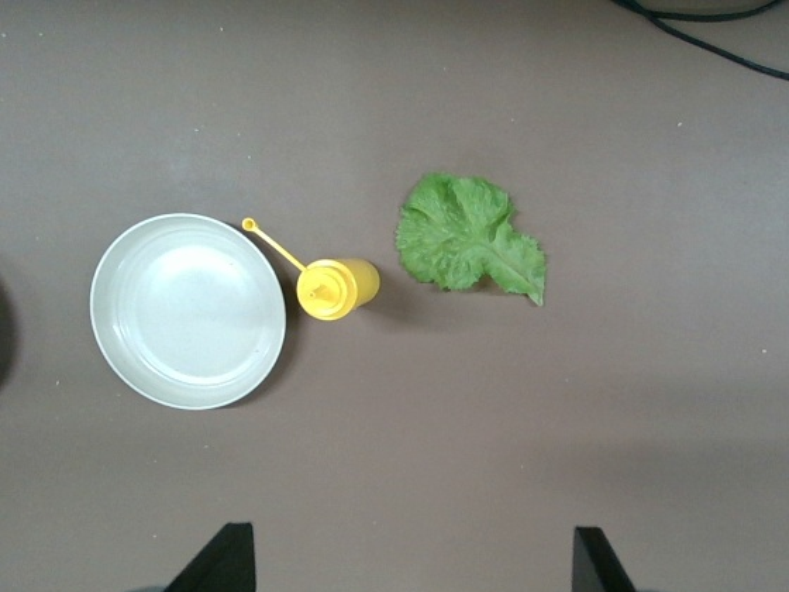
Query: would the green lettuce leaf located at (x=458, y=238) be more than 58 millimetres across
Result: Yes
